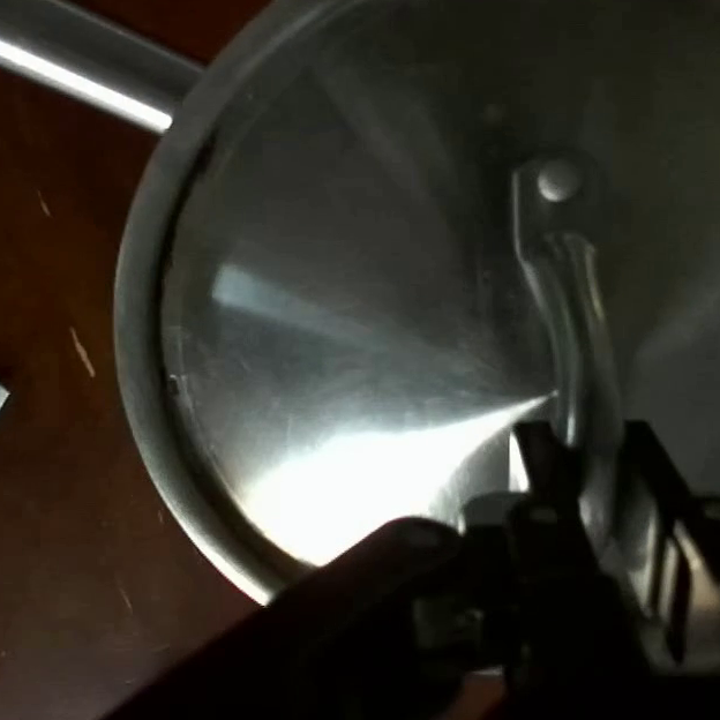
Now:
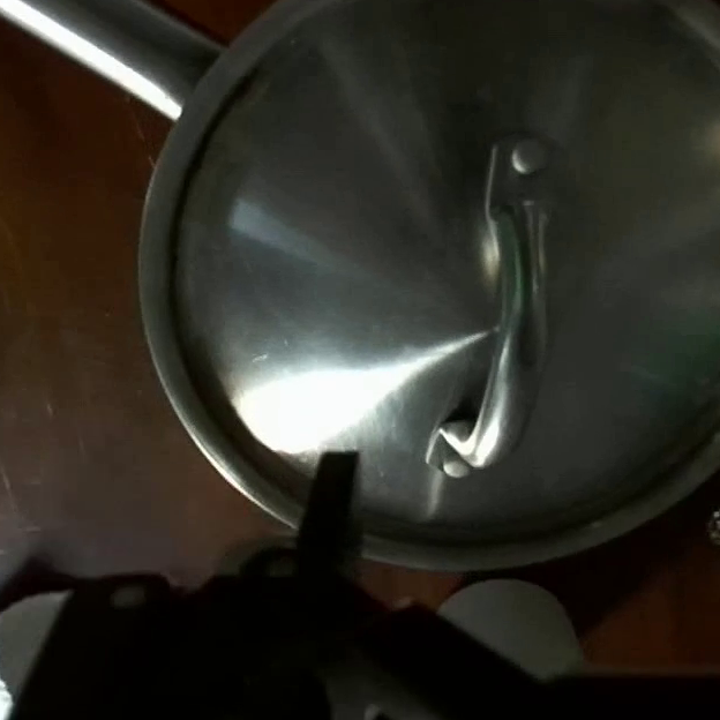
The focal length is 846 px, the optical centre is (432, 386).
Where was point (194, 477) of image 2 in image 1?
hidden
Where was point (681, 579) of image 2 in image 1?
out of view
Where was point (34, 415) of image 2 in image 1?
[146, 527]
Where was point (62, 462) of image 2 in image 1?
[179, 570]
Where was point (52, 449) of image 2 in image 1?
[167, 559]
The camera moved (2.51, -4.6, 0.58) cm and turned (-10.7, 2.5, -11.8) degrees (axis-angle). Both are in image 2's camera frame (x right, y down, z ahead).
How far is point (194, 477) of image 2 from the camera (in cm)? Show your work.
Match in image 1: hidden, so can't triangulate
Depth ≈ 36.7 cm
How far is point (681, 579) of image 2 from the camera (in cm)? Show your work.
Match in image 1: out of view, so can't triangulate
Depth ≈ 41.5 cm
